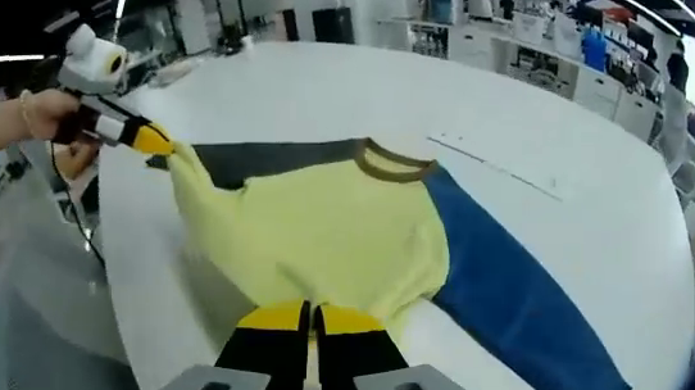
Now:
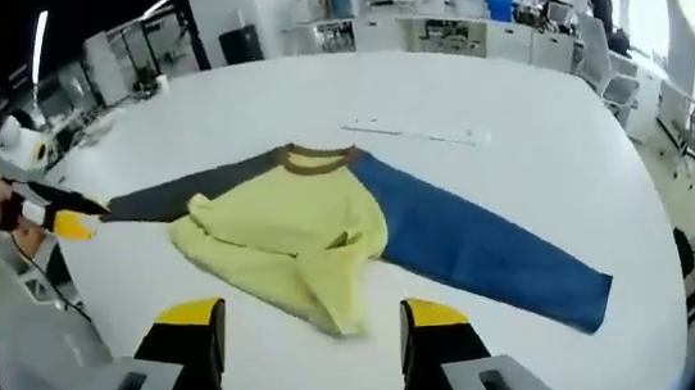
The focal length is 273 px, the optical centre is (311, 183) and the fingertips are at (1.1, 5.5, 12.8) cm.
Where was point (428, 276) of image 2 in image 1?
[475, 336]
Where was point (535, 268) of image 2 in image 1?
[575, 361]
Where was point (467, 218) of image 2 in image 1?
[529, 280]
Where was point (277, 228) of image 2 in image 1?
[334, 231]
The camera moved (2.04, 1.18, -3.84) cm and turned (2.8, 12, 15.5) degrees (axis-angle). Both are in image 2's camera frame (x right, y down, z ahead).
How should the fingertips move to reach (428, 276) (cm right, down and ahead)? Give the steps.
Same point in image 1: (475, 336)
Lens distortion: too large to triangulate
Depth ≈ 26.4 cm
Right of the camera ≈ 12.7 cm
Down from the camera ≈ 10.1 cm
From the fingertips = (right, down, depth) − fingertips = (12.7, 10.1, 26.4) − (1.1, 5.5, 12.8) = (11.6, 4.6, 13.6) cm
Between the fingers? no
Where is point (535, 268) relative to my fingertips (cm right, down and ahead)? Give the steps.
Same point in image 1: (575, 361)
Lens distortion: too large to triangulate
Depth ≈ 22.0 cm
Right of the camera ≈ 25.5 cm
Down from the camera ≈ 9.7 cm
From the fingertips = (right, down, depth) − fingertips = (25.5, 9.7, 22.0) − (1.1, 5.5, 12.8) = (24.4, 4.2, 9.2) cm
Between the fingers? no
